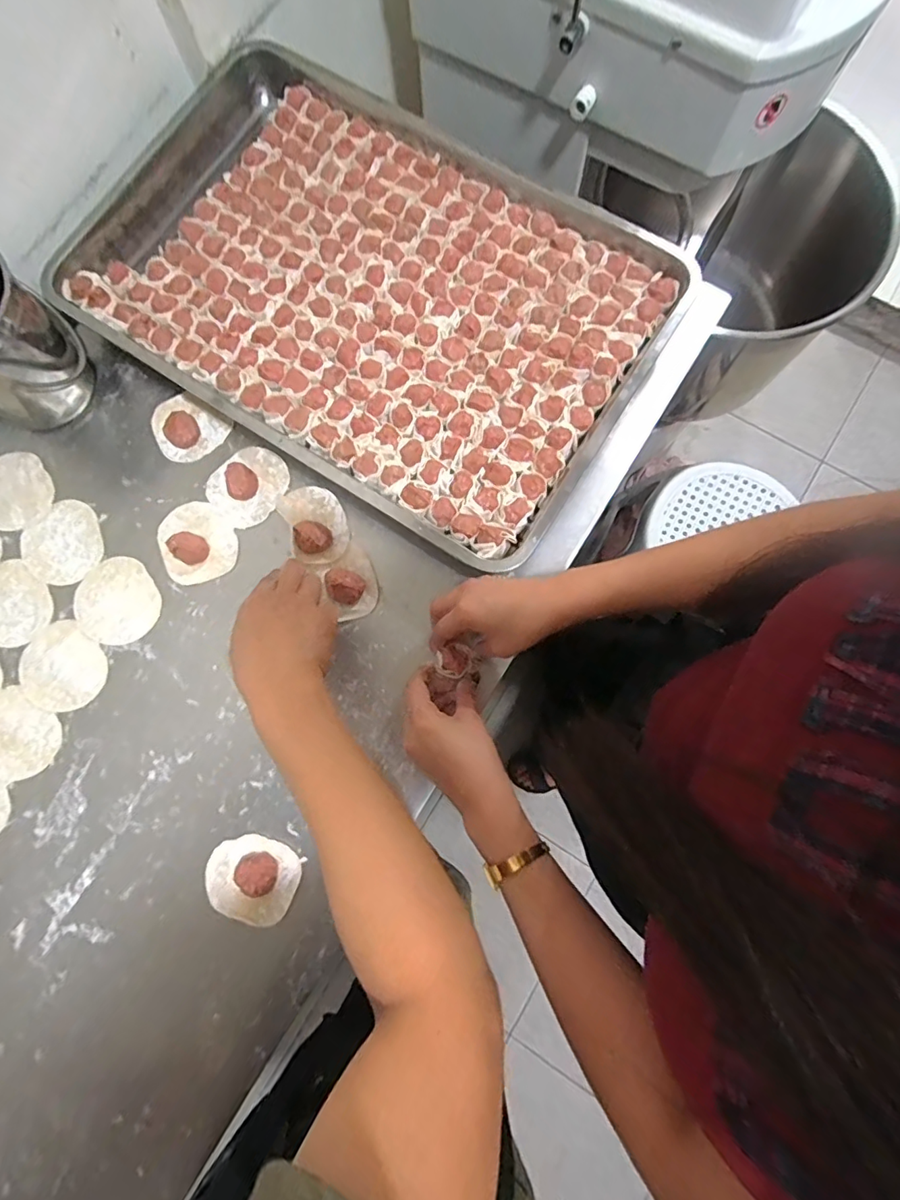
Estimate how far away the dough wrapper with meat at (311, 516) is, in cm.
52.8
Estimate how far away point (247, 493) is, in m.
0.53
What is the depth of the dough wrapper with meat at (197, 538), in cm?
52.5
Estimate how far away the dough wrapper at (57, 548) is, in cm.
53.9
